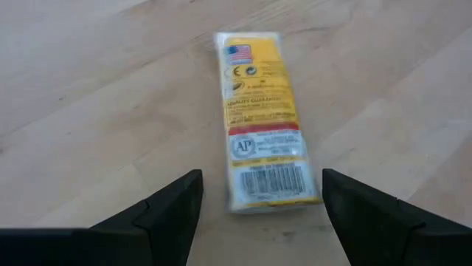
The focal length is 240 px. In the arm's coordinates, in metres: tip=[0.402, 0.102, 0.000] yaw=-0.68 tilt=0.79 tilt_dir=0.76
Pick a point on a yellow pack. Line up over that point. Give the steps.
Yellow pack: pixel (263, 121)
Spot straight below the gripper: (259, 177)
Offset right in the picture ≈ -0.002 m
Offset up in the picture ≈ 0.019 m
Picture right, in the arm's axes = (cos(yaw), sin(yaw)) = (cos(-0.68), sin(-0.68)) = (0.778, -0.629)
Picture up, in the arm's axes = (-sin(yaw), cos(yaw)) = (0.629, 0.778)
Move = offset right · picture right + offset up · picture up = -0.002 · (0.778, -0.629) + 0.019 · (0.629, 0.778) = (0.010, 0.016) m
Goal = tip + move = (0.402, 0.102) + (0.010, 0.016) = (0.412, 0.118) m
Length of the move = √(0.010² + 0.016²) = 0.019 m
Lined up before moving (within 0.02 m)? 0.019 < 0.02, so yes
